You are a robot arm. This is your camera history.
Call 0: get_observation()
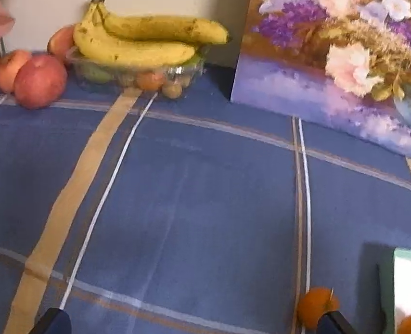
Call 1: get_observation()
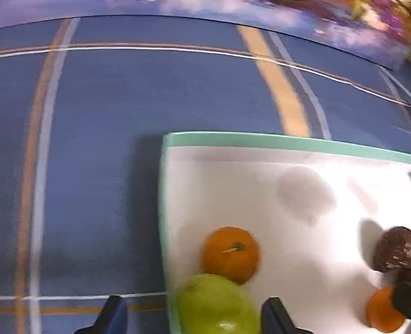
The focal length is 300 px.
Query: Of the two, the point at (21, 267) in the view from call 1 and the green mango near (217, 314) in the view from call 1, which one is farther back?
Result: the point at (21, 267) in the view from call 1
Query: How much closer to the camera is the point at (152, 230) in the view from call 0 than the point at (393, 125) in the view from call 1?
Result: 6.8 cm
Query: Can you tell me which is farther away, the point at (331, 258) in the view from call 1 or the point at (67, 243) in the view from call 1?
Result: the point at (331, 258) in the view from call 1
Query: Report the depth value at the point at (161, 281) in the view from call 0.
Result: 22.3 cm
